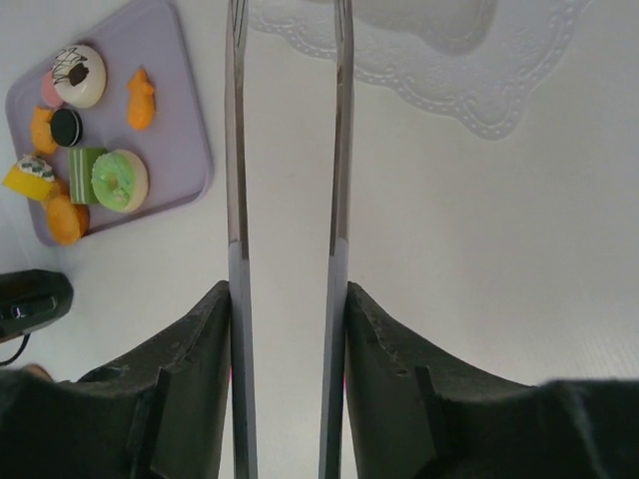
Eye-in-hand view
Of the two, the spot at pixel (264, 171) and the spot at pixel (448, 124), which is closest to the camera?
the spot at pixel (448, 124)
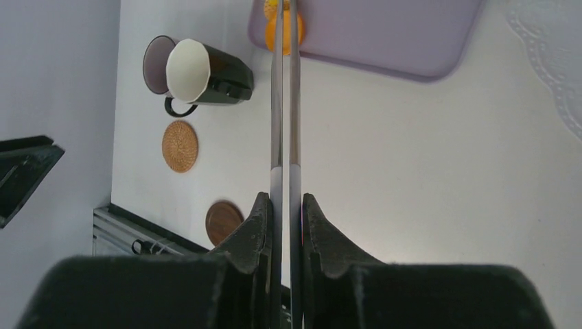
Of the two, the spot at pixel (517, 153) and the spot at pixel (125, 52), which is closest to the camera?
the spot at pixel (517, 153)
